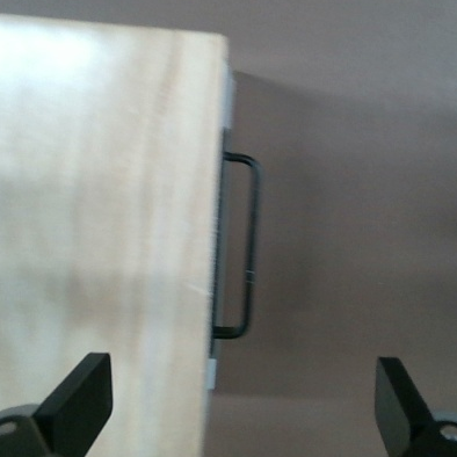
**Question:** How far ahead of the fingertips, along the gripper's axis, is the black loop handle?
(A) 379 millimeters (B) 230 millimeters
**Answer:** A

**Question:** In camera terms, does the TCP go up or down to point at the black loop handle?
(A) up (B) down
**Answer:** A

